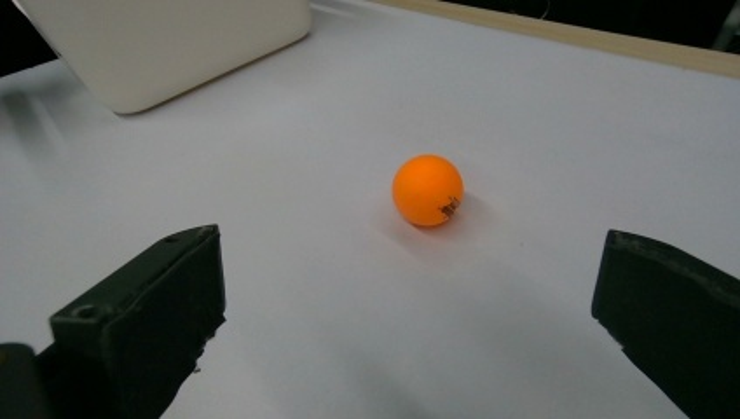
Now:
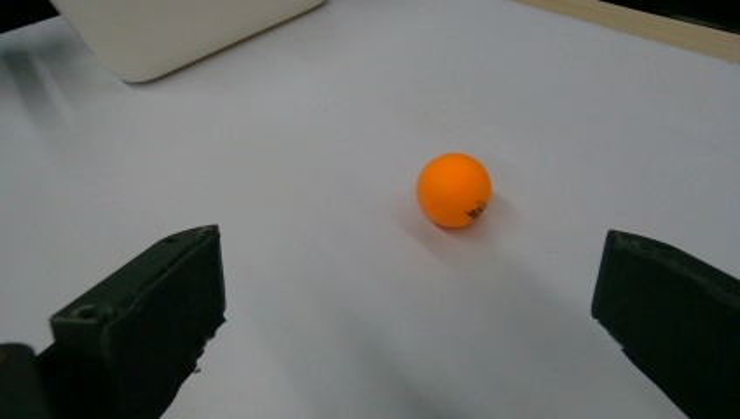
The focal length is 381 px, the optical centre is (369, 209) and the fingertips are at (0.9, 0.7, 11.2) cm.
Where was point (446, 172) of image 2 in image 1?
[418, 171]
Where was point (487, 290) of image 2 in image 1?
[466, 285]
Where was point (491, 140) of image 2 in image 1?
[465, 147]
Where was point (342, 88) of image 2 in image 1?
[324, 108]
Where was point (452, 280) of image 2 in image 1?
[430, 276]
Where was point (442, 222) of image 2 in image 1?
[418, 221]
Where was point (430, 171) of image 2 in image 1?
[403, 173]
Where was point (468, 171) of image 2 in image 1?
[439, 170]
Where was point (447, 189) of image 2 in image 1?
[420, 187]
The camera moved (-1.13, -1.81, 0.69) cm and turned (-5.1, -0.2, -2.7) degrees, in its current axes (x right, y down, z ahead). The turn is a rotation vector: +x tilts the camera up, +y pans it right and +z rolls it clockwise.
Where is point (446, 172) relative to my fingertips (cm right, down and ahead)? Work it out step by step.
Match in image 1: (418, 171)
Lens distortion: small
Corrected for the turn = (418, 171) rotated by (5.1, 0.2, 2.7) degrees = (423, 139)
Disparity in y = 139 − 172 = -33 px
Pixels from centre = 139 − 209 = -70 px
Depth = (focal length × move down − pixels from centre × move ahead) / disparity = (381 × (-1.81) − (-70) × 0.69) / (-33) = (-689.61 − (-48.3)) / (-33) = -641.31 / (-33) = 19.4 cm
Right of the camera = (x − centre x) × depth / focal length = (446 − 369) × 19.4 / 381 = 3.9 cm
Down from the camera = (y − centre y) × depth / focal length = (172 − 209) × 19.4 / 381 = -1.9 cm
Offset = (right, down, depth) − fingertips = (3.9, -1.9, 19.4) − (0.9, 0.7, 11.2) = (3.0, -2.6, 8.2) cm
Would the fingertips close on that exact spot? no
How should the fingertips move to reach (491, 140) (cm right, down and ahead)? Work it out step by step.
Match in image 1: (465, 147)
Lens distortion: small
Corrected for the turn = (465, 147) rotated by (5.1, 0.2, 2.7) degrees = (472, 116)
Disparity in y = 116 − 140 = -24 px
Pixels from centre = 116 − 209 = -93 px
Depth = (focal length × move down − pixels from centre × move ahead) / disparity = (381 × (-1.81) − (-93) × 0.69) / (-24) = (-689.61 − (-64.17)) / (-24) = -625.44 / (-24) = 26.1 cm
Right of the camera = (x − centre x) × depth / focal length = (491 − 369) × 26.1 / 381 = 8.4 cm
Down from the camera = (y − centre y) × depth / focal length = (140 − 209) × 26.1 / 381 = -4.7 cm
Offset = (right, down, depth) − fingertips = (8.4, -4.7, 26.1) − (0.9, 0.7, 11.2) = (7.5, -5.4, 14.9) cm
Would the fingertips close on that exact spot? no
